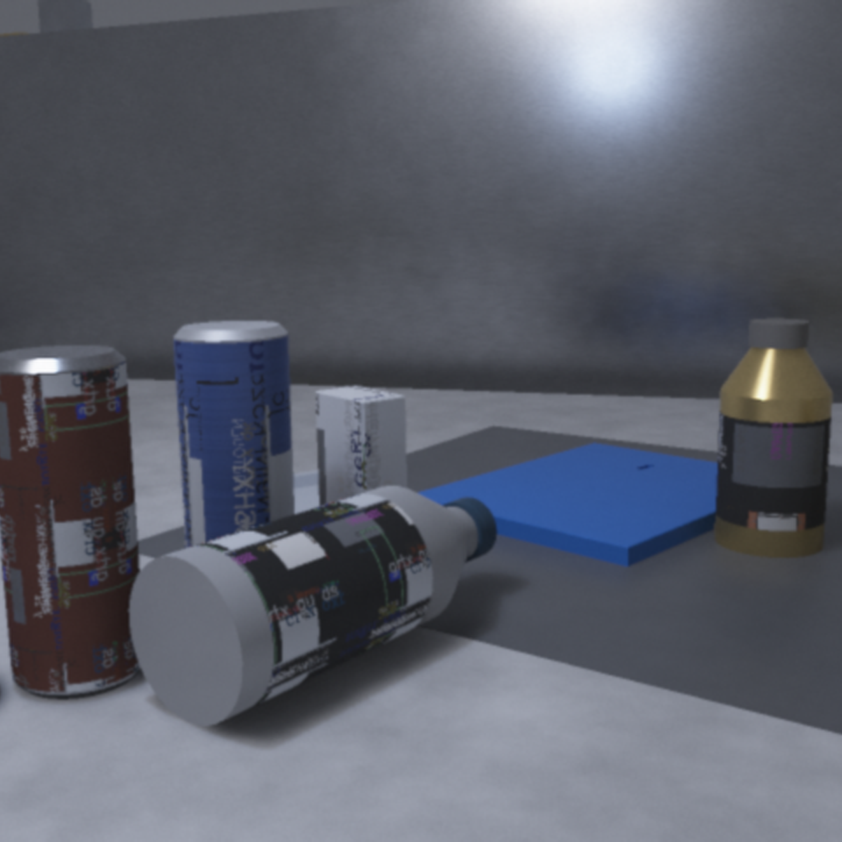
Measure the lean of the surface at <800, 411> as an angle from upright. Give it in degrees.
0 degrees.

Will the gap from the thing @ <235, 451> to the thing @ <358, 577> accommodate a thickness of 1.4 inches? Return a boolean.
False

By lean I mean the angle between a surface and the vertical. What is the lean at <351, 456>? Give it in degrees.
0 degrees.

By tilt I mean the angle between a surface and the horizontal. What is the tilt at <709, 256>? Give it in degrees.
90 degrees.

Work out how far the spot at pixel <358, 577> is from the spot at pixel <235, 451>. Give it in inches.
3.9 inches.

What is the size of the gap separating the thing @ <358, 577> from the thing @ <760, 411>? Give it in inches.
5.8 inches.

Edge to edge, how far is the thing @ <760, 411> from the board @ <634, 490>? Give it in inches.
0.2 inches.

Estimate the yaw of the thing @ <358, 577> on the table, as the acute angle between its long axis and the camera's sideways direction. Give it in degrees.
52 degrees.

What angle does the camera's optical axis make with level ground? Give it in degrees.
11 degrees.

